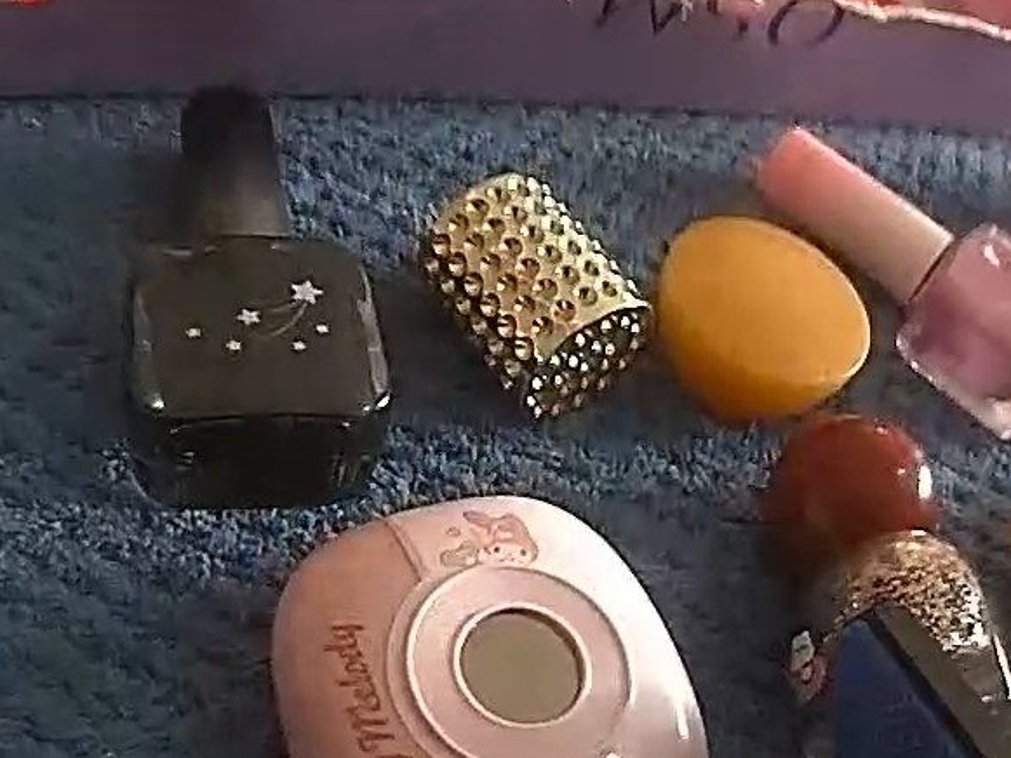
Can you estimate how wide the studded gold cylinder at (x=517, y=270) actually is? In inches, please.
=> 0.9
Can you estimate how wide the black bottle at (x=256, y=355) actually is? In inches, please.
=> 1.3
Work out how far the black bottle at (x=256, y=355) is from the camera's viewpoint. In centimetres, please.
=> 13.9
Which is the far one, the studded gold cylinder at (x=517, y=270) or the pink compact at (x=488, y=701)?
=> studded gold cylinder
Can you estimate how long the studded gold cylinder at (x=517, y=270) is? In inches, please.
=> 1.5
